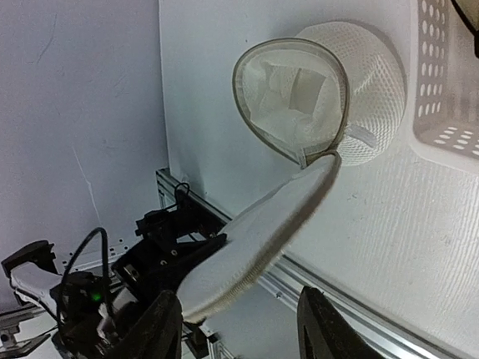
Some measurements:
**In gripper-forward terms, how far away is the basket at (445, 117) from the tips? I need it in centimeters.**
13.9 centimeters.

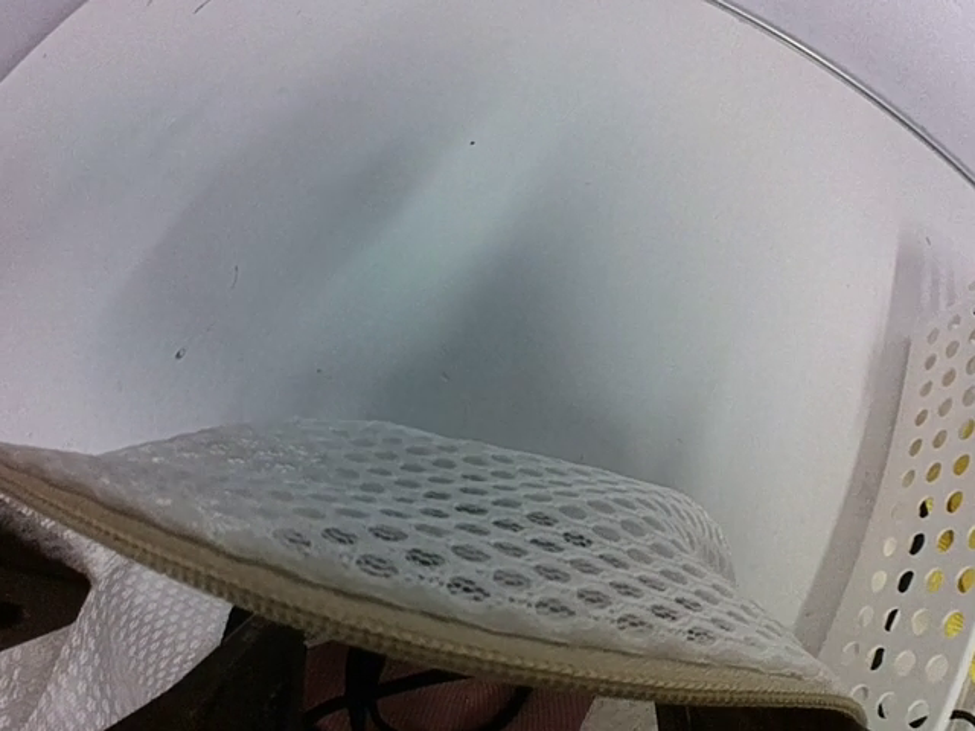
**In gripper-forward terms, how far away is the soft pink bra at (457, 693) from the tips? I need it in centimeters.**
2.7 centimeters.

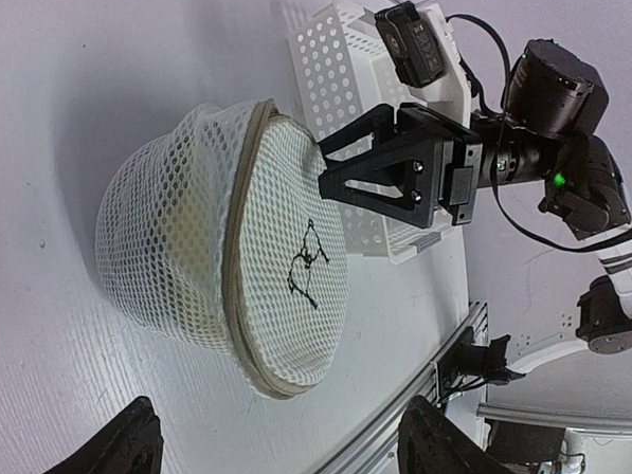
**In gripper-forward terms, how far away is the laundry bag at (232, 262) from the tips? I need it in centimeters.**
6.5 centimeters.

